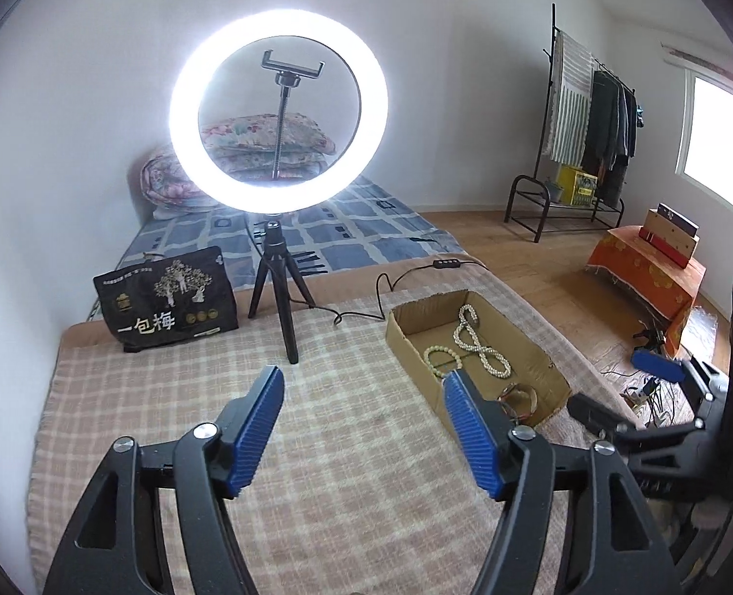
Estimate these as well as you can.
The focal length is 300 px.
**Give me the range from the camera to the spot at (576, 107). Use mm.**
Around 1347 mm

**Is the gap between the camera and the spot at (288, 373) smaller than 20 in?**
Yes

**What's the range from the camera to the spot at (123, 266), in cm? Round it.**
Around 67 cm

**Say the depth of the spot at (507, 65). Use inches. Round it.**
Around 56 in

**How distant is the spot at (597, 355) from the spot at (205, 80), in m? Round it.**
Around 1.35 m

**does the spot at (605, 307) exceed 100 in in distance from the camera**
No

